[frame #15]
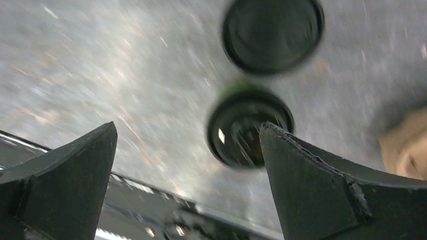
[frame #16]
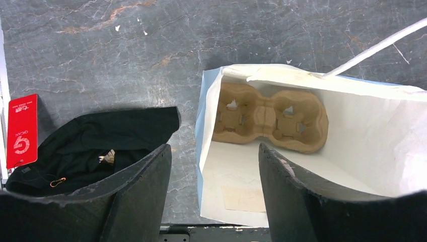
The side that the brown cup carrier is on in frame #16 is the right.
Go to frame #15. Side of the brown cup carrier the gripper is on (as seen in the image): left
